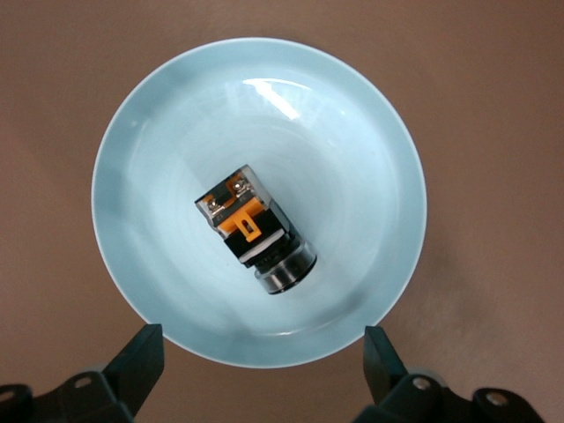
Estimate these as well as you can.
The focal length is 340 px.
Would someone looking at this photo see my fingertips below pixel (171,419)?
no
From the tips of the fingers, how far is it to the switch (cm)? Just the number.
5
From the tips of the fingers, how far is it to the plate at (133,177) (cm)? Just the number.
12
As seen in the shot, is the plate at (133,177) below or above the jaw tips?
above
